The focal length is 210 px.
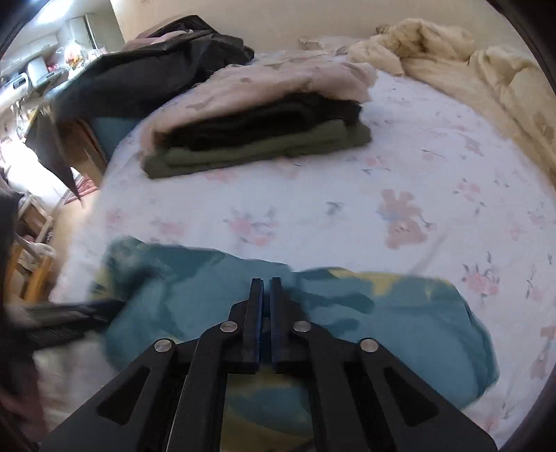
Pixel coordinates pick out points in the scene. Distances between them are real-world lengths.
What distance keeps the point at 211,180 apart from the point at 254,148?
0.066 m

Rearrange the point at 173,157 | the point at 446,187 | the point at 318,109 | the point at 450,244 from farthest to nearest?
the point at 173,157
the point at 318,109
the point at 446,187
the point at 450,244

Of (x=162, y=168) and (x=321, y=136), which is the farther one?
(x=162, y=168)

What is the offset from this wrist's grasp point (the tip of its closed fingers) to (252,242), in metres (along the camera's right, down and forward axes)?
(-0.016, -0.027, 0.054)

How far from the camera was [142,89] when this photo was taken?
1.250 feet

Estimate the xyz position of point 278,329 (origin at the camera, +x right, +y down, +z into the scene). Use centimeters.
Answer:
(0.4, 3.9, 7.9)

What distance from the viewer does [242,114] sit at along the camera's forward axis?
0.237m

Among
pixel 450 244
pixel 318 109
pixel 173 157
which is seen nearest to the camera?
pixel 450 244

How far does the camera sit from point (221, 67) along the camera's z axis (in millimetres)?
644

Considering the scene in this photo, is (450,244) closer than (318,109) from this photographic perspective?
Yes

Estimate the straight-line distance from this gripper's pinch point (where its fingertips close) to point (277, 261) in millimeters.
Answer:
42

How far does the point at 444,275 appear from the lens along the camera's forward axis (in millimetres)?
131

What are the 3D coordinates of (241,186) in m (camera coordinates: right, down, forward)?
(-0.032, -0.051, 0.233)

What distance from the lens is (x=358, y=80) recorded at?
20.7cm

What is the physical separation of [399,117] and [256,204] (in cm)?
30.2

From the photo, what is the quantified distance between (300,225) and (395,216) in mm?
91

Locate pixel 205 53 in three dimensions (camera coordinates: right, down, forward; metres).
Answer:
(-0.236, -0.659, 0.557)

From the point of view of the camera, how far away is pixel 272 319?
3.38 inches

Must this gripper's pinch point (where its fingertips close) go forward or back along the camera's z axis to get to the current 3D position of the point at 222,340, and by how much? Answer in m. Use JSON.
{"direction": "back", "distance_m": 0.059}

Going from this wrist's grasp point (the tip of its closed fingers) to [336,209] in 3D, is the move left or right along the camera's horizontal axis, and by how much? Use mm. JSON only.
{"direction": "right", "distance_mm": 61}

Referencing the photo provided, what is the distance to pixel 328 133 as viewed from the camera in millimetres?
229

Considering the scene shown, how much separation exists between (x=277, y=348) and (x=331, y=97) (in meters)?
0.267

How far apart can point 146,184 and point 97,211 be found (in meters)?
0.103

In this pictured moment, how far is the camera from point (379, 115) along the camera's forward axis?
292 mm

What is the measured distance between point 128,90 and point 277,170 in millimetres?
444

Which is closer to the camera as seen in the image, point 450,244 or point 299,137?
point 450,244

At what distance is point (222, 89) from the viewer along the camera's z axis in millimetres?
256
